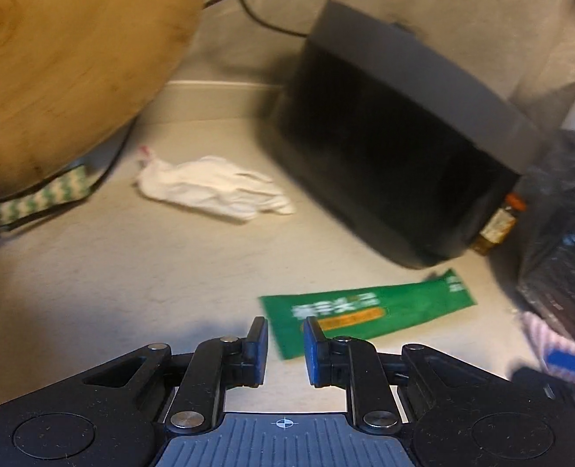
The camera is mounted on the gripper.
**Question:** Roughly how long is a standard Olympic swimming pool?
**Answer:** 50 metres

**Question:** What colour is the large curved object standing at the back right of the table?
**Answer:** Black, with a grey top

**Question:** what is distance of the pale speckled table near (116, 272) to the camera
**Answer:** ~23.4 centimetres

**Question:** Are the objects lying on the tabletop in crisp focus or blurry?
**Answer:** Blurry

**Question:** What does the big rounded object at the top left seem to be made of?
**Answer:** It seems to be made of wood.

